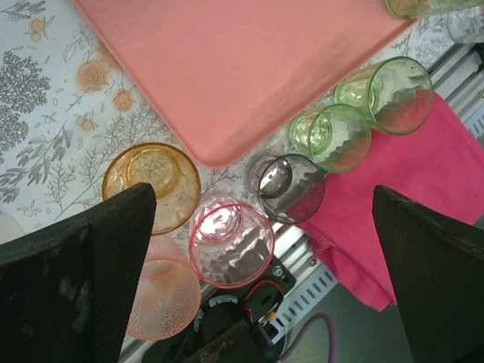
How far is the tray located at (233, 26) from me, looking through this camera?
Answer:
About 0.400 m
What direction, left or right, puts the gripper in line with the magenta cloth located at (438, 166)?
Answer:
Right
What's the depth to the magenta cloth?
Answer:
About 0.457 m
